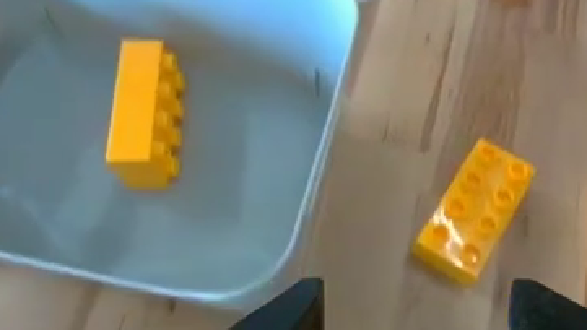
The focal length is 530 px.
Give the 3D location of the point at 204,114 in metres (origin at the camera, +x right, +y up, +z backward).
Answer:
(-0.044, 0.025, -0.285)

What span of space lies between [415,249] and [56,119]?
0.636 feet

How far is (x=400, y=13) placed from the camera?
31.0cm

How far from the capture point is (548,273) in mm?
233

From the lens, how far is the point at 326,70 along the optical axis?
262 mm

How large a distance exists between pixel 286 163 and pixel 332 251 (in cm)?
5.0

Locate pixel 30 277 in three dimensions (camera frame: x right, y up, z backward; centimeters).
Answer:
(-11.9, -5.2, -25.9)

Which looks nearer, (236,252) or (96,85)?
(236,252)

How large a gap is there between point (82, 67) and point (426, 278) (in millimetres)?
212

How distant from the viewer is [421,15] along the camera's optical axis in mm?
309

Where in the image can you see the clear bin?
(280, 226)

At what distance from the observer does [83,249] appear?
0.26m

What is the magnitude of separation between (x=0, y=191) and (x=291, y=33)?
0.523ft

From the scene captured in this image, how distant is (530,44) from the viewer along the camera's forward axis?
293 mm

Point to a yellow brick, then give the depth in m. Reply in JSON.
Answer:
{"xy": [145, 111], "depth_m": 0.255}

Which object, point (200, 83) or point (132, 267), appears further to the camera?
point (200, 83)

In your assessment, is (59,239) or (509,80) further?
(509,80)

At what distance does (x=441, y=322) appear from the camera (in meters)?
0.23

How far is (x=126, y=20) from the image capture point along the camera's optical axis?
0.947 ft
